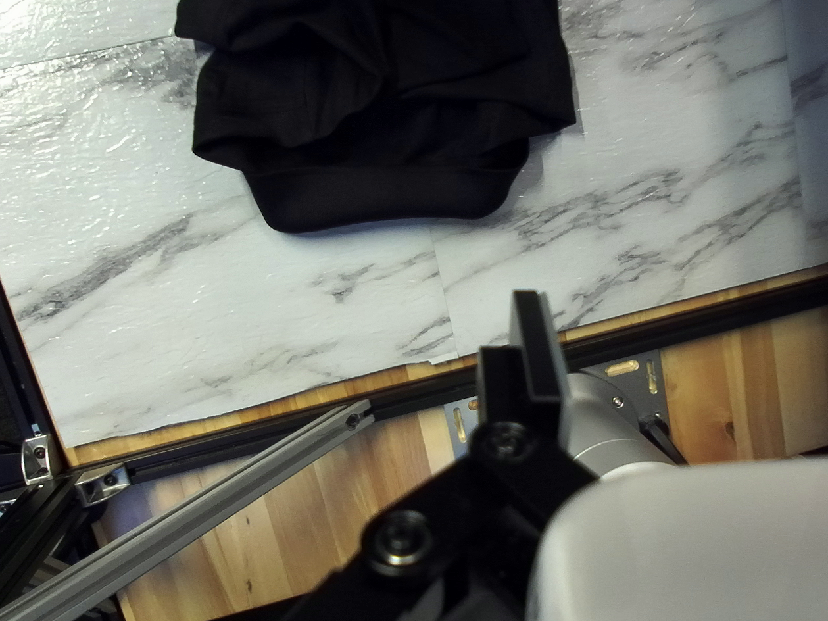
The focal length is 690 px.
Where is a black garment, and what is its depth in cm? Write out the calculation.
Location: (385, 77)
Edges: (198, 90), (571, 90)
Span in the image = 571 - 198 = 373 px
Actual span ~ 26.1 cm
Depth = focal length * actual span / span in the image = 690 * 26.1 / 373 = 48.3 cm
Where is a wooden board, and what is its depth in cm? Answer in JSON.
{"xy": [784, 385], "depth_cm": 61.1}
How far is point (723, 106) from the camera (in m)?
0.55
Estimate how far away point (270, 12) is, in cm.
45.7
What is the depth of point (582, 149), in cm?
53.8
